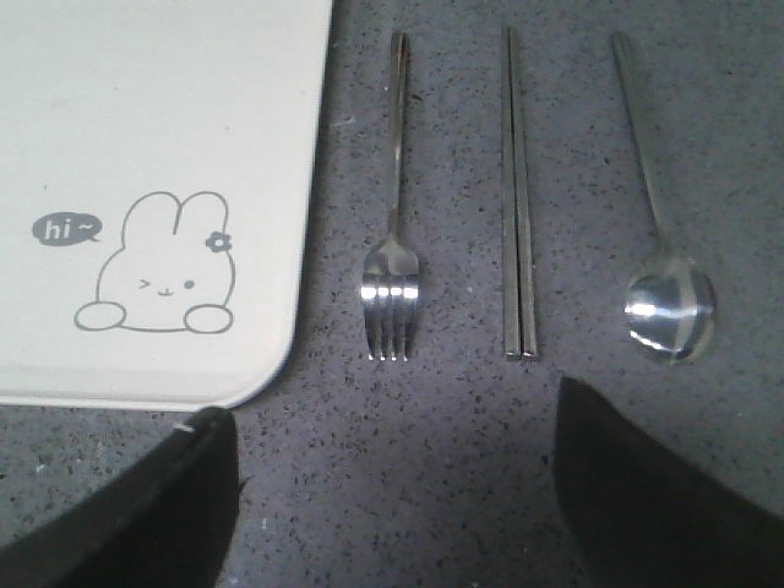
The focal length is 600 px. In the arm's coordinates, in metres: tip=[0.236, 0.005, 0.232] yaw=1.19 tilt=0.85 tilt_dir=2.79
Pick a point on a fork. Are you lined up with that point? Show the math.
Fork: pixel (390, 272)
Going straight down, the gripper lands at: (413, 522)
Gap right in the image ~ -0.007 m
Gap up in the image ~ 0.103 m
Image right, in the arm's axes = (cos(yaw), sin(yaw)) = (cos(1.19), sin(1.19)) = (0.372, 0.928)
Image up, in the arm's axes = (-sin(yaw), cos(yaw)) = (-0.928, 0.372)
Move = gap right * image right + gap up * image up = -0.007 * (0.372, 0.928) + 0.103 * (-0.928, 0.372) = (-0.098, 0.032) m
New position = tip + move = (0.236, 0.005) + (-0.098, 0.032) = (0.138, 0.037) m
Length of the move = sqrt((-0.098)**2 + 0.032**2) = 0.103 m
Lined up (within 0.02 m)? 0.103 >= 0.02, so no
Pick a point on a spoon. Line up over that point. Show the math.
Spoon: pixel (670, 299)
Going straight down, the gripper lands at: (413, 522)
Gap right in the image ~ 0.113 m
Gap up in the image ~ 0.088 m
Image right, in the arm's axes = (cos(yaw), sin(yaw)) = (cos(1.19), sin(1.19)) = (0.372, 0.928)
Image up, in the arm's axes = (-sin(yaw), cos(yaw)) = (-0.928, 0.372)
Move = gap right * image right + gap up * image up = 0.113 * (0.372, 0.928) + 0.088 * (-0.928, 0.372) = (-0.040, 0.138) m
New position = tip + move = (0.236, 0.005) + (-0.040, 0.138) = (0.196, 0.143) m
Length of the move = sqrt((-0.040)**2 + 0.138**2) = 0.144 m
Lined up to begin with (within 0.02 m)? 0.144 >= 0.02, so no
